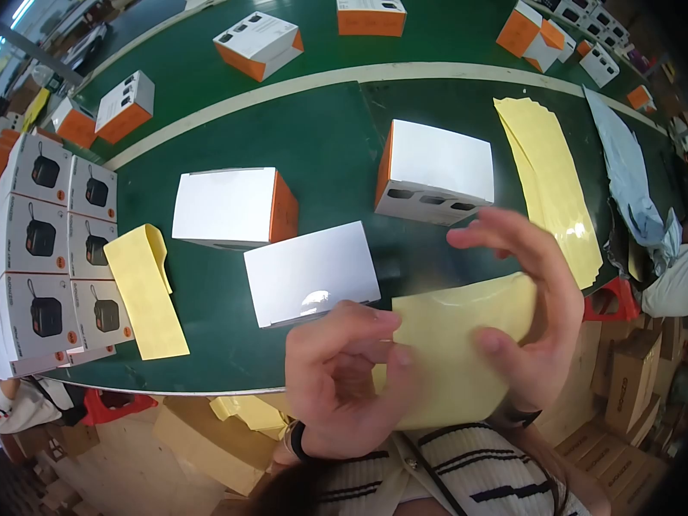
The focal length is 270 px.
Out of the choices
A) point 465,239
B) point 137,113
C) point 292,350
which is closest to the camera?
point 292,350

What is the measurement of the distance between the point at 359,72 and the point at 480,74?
0.723ft

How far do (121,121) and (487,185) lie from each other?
1.828 feet

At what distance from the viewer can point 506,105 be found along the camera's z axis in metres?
0.323

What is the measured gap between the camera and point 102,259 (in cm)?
27.4

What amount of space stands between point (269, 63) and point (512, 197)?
41.4 centimetres

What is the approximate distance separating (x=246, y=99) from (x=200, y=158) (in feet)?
0.375

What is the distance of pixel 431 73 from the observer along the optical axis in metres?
0.331

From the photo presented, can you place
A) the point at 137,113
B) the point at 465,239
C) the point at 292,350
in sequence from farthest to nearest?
the point at 137,113, the point at 465,239, the point at 292,350

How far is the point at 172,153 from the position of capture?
0.322 metres

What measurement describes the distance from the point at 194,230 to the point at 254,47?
295 millimetres

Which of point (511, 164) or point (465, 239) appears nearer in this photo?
point (465, 239)

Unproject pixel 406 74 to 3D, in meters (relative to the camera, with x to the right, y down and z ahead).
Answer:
(0.103, -0.284, 0.331)

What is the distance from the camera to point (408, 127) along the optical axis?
20.3 centimetres

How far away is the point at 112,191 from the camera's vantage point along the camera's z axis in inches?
12.20

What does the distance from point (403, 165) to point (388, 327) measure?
0.144 m

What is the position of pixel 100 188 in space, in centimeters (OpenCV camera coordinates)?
(-39.8, -12.0, 28.5)

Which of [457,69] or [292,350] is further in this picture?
[457,69]

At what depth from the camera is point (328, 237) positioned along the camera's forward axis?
19.7 cm

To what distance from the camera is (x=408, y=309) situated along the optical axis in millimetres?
116

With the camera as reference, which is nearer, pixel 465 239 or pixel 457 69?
pixel 465 239

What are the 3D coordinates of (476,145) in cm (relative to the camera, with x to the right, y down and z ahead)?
(12.4, -10.3, 20.5)

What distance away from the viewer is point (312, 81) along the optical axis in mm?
330
